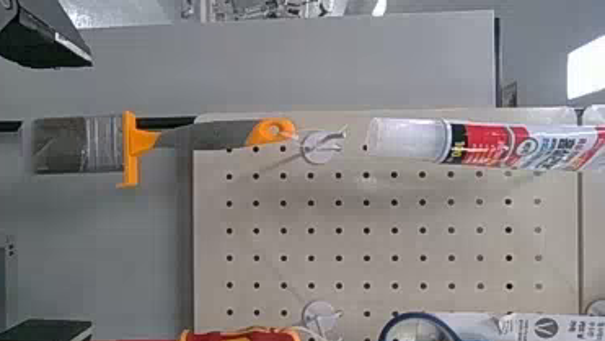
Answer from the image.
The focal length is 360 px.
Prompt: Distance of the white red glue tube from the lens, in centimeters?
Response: Approximately 26.4 cm.

